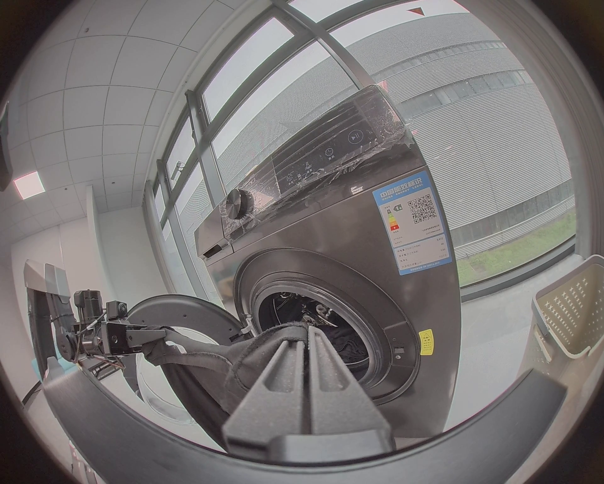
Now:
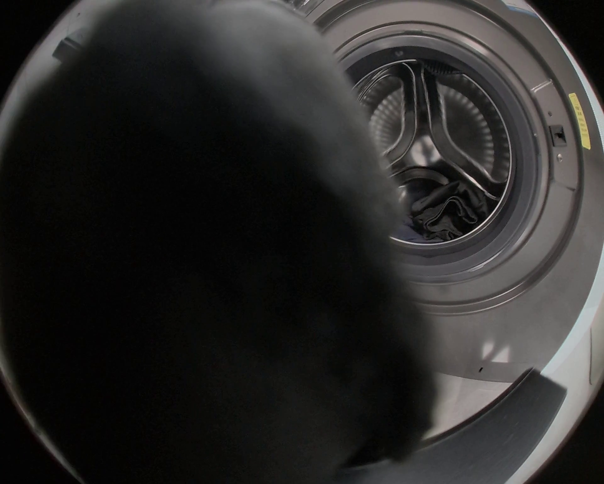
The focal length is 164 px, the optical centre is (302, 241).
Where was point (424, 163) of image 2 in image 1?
hidden
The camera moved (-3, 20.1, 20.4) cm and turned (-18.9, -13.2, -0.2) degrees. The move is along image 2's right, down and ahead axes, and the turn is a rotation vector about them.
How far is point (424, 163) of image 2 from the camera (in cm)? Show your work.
Same point in image 1: hidden, so can't triangulate
Depth by eye ≈ 33.4 cm
